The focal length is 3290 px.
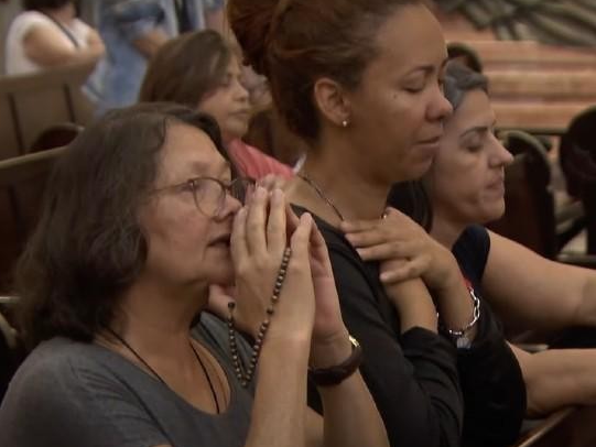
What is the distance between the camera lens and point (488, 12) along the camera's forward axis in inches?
597

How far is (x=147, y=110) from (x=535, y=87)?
11329mm

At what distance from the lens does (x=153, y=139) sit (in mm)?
4055

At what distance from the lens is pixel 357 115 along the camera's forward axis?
15.8 feet

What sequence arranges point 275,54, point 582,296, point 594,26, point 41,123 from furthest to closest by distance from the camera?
point 594,26 → point 41,123 → point 582,296 → point 275,54

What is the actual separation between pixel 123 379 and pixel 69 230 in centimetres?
22

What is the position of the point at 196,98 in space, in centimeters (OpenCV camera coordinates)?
(-26, -32, 845)

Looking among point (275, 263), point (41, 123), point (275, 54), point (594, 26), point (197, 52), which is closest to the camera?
point (275, 263)

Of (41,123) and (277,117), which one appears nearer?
(277,117)

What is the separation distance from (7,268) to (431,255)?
3.16 metres

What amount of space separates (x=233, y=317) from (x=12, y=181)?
4.12 m

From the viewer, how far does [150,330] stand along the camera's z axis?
3996 millimetres

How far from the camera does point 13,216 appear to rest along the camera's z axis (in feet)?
26.5

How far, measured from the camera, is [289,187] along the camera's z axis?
4938mm

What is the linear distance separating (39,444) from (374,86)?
1.22 meters

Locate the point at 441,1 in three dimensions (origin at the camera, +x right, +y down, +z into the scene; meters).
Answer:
(0.66, -1.02, 15.06)

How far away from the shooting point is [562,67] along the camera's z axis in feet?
49.9

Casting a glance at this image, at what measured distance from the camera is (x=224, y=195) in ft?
13.2

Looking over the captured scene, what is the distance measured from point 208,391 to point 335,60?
803mm

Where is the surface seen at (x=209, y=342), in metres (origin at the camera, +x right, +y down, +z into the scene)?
(-0.12, 0.16, 4.44)

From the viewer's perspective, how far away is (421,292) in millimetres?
4828

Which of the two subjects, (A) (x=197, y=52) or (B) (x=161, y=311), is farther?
(A) (x=197, y=52)
